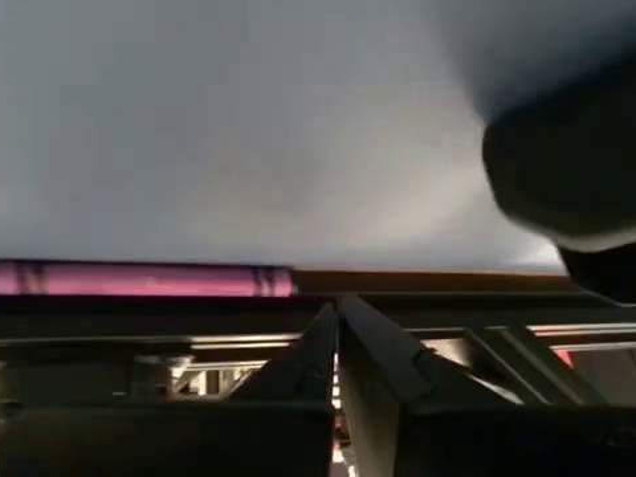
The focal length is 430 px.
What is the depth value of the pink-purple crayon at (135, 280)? approximately 11.2 centimetres
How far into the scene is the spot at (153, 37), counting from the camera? approximately 5.0 centimetres
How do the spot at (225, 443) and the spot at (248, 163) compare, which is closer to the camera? the spot at (225, 443)
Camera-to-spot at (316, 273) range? approximately 13.5 centimetres
